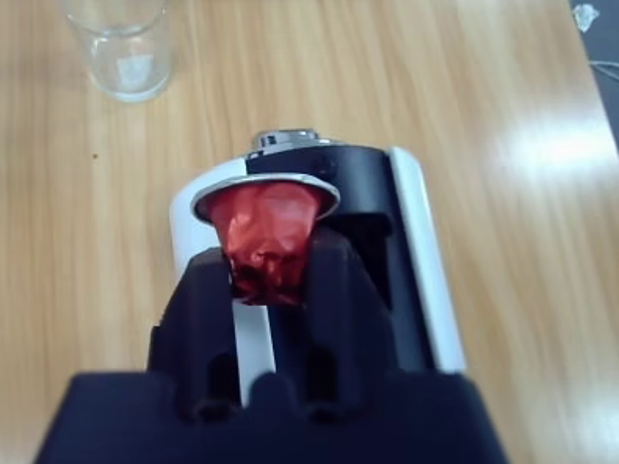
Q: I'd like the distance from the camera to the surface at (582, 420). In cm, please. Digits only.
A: 38.3
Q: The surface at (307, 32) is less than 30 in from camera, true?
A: Yes
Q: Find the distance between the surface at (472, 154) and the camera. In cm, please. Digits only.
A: 42.9
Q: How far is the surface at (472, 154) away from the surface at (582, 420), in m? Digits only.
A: 0.237
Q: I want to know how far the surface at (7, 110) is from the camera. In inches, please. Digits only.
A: 13.7
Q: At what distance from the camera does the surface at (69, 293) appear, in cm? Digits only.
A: 32.2
